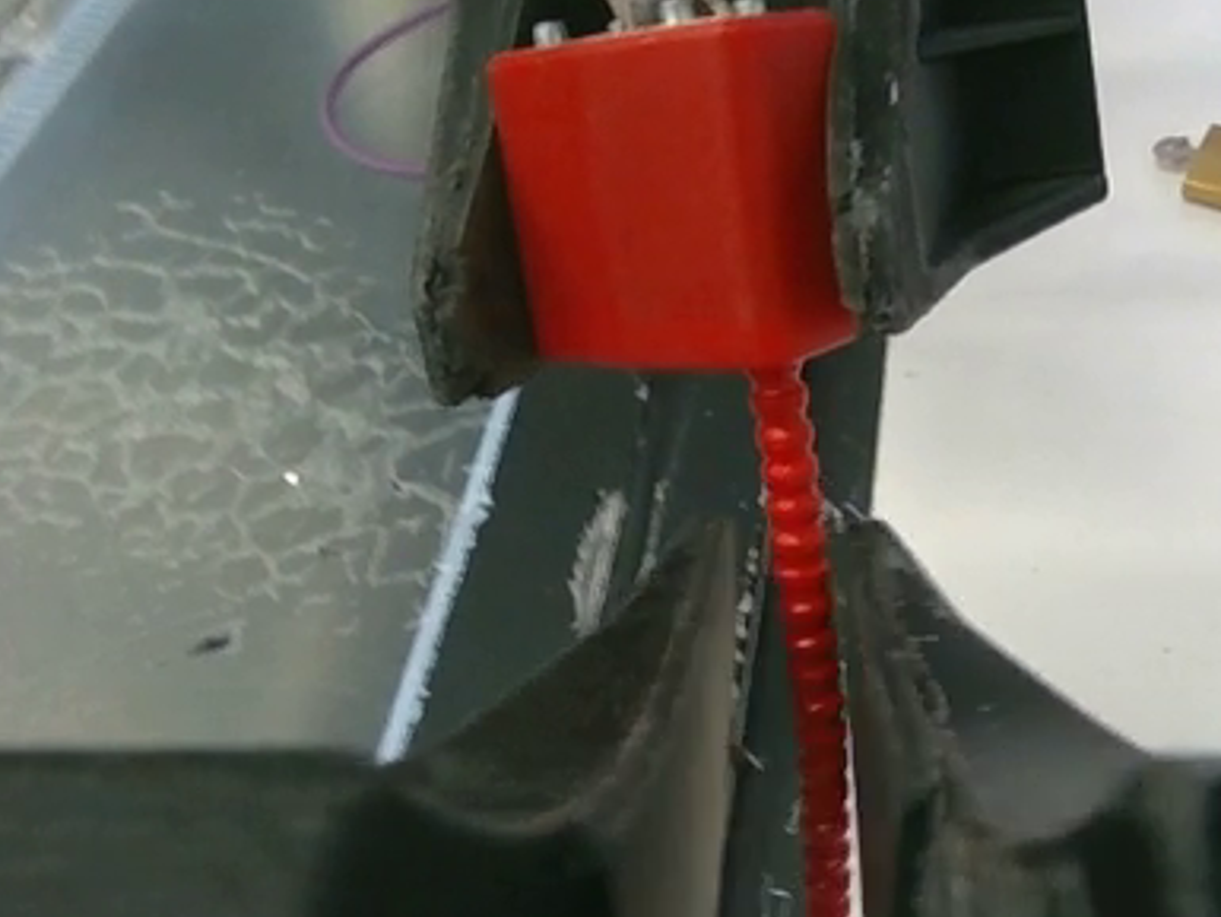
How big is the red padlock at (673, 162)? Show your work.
Actual size ≈ 3.0 cm
Opposite edges: (659, 27), (694, 365)
Size in the image = √((694 - 659)² + (365 - 27)²) = 340 px
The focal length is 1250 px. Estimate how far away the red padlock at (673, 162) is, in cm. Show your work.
Distance from the camera = focal length × actual size / size in the image = 1250 × 3.0 / 340 = 11.0 cm
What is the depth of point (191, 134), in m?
0.697
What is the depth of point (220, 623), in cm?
49.6
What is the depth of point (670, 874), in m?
0.082
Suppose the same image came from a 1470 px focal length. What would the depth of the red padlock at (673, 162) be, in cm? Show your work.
Distance from the camera = focal length × actual size / size in the image = 1470 × 3.0 / 340 = 13.0 cm
